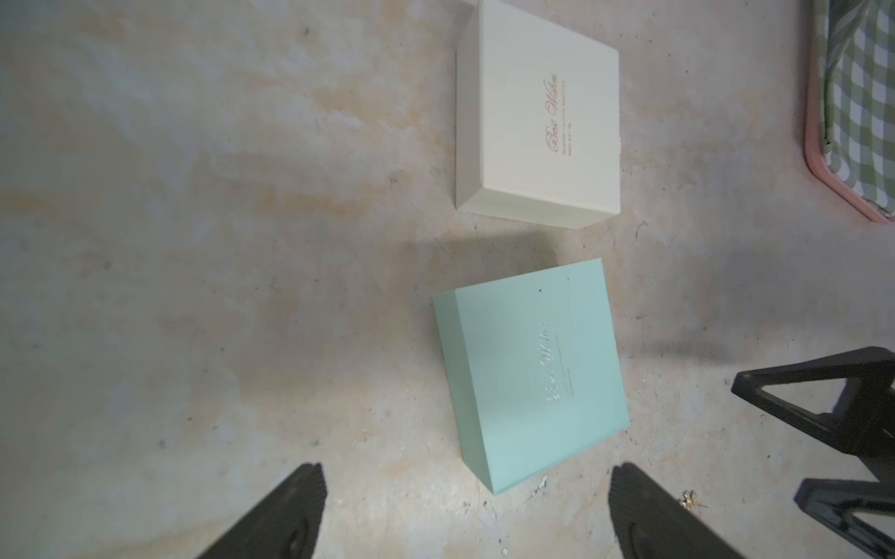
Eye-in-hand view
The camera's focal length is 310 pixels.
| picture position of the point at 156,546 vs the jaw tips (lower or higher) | lower |
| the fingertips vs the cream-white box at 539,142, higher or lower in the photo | lower |
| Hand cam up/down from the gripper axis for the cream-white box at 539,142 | up |
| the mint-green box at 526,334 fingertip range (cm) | 7.6 |
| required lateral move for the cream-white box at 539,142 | right |
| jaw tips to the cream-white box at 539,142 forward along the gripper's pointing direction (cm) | 11.8 |
